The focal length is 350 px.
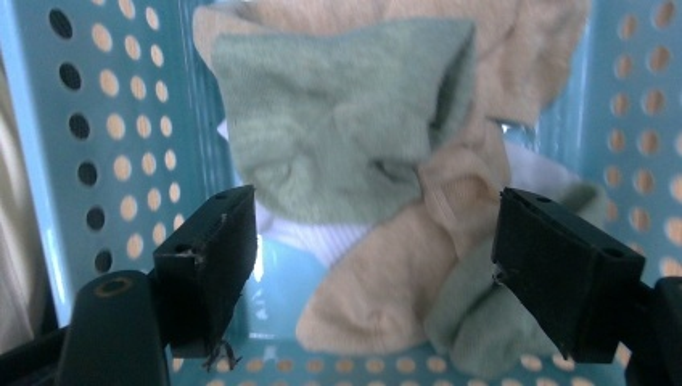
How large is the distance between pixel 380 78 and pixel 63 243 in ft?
0.40

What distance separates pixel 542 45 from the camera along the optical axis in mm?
151

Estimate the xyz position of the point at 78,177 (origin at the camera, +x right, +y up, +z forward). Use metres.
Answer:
(-0.081, 0.005, 0.107)

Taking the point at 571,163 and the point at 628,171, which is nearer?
the point at 628,171

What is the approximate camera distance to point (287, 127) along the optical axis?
0.492 ft

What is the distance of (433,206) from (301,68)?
0.261 ft

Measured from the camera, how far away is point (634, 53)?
0.447 ft

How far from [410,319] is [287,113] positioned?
105 mm

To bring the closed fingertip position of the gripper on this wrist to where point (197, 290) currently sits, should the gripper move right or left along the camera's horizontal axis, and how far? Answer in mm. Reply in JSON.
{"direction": "left", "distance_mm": 36}

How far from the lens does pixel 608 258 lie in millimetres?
64

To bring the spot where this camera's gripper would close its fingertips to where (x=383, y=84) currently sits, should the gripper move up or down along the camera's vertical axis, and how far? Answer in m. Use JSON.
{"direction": "up", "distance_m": 0.050}

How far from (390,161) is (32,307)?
0.24 m

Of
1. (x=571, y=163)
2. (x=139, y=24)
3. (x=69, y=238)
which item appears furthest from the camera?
(x=571, y=163)

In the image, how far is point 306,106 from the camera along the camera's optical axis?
0.15 meters

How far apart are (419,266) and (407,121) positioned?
6.3cm

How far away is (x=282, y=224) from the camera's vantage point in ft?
0.56

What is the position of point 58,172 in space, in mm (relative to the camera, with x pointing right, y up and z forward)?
(-82, 6, 101)

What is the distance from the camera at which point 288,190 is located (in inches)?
6.20

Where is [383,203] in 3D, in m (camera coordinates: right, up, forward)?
(0.019, -0.005, 0.153)

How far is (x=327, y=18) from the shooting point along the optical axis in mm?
153

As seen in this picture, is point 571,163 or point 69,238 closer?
point 69,238

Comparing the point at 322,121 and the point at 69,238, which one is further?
the point at 322,121

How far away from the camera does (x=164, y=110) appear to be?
0.15m

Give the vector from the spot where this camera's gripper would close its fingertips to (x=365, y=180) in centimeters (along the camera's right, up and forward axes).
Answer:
(0.2, 1.2, 3.7)

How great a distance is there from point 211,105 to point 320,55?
0.06m

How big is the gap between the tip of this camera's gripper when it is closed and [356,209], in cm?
4.3

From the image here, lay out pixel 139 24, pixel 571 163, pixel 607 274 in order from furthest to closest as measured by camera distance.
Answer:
pixel 571 163
pixel 139 24
pixel 607 274
